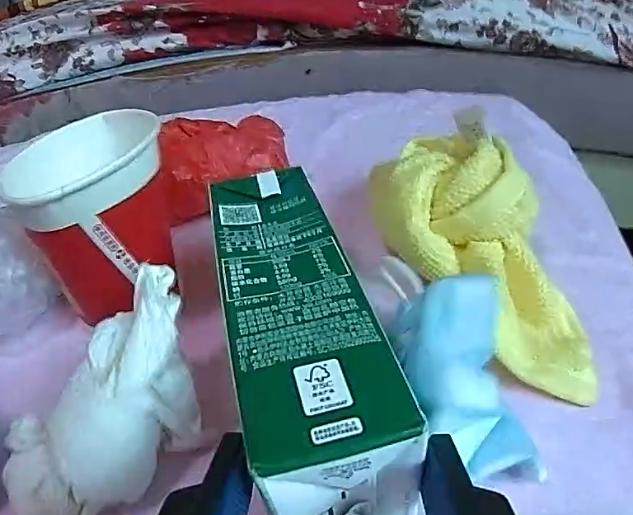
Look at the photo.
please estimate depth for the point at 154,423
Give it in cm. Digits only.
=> 14.4
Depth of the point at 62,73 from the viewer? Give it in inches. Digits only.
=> 18.4
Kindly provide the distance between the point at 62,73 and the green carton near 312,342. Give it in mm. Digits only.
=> 493
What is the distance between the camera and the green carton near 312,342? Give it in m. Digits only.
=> 0.120
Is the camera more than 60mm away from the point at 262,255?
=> Yes.
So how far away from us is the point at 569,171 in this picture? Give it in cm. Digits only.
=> 28.6
